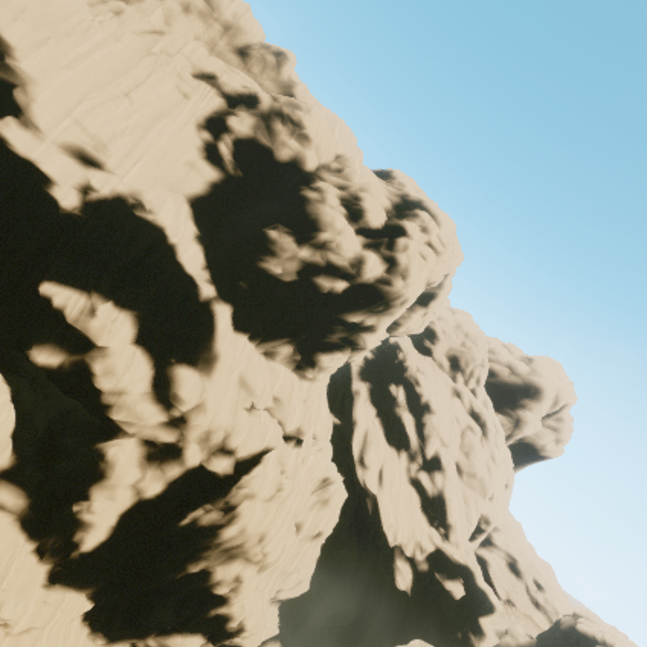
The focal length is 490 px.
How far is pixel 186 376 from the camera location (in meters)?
27.5

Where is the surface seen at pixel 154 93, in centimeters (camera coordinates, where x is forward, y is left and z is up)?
(3100, 1074, 1473)

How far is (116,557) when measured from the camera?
2580cm

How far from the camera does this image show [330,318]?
32.9 m

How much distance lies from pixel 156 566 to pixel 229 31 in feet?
125

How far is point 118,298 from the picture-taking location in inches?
1081

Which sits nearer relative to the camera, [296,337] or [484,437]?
[296,337]

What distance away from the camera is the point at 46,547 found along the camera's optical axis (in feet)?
77.5

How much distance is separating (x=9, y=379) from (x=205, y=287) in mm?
10911

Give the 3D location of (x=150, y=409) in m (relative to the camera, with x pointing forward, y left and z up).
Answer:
(25.90, 9.03, -4.48)

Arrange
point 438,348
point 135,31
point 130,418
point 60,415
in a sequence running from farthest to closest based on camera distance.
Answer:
point 438,348 → point 135,31 → point 60,415 → point 130,418

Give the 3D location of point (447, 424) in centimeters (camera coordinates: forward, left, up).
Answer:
(5315, -1359, -1095)

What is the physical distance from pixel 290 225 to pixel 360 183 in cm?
800

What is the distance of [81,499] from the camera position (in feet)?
80.0

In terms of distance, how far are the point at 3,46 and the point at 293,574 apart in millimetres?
38386

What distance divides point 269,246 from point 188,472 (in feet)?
45.7

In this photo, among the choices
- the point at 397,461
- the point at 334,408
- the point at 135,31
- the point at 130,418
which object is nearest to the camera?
the point at 130,418

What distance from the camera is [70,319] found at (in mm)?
25955

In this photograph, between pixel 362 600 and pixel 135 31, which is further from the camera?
pixel 362 600

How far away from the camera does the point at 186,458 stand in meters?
26.4

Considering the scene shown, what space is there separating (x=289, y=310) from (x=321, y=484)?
41.1 ft

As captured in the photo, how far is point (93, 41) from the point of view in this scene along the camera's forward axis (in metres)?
27.9

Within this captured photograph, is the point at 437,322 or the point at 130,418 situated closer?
the point at 130,418
